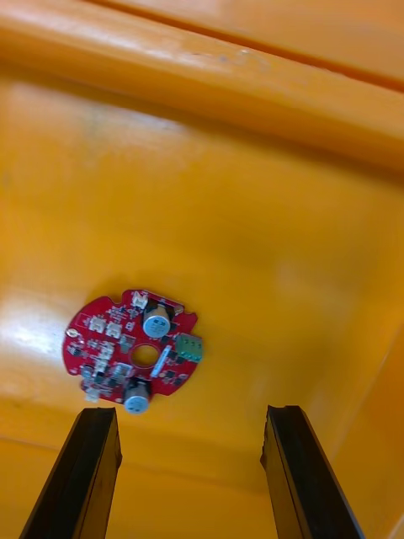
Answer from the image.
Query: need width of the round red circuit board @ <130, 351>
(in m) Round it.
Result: roughly 0.09 m
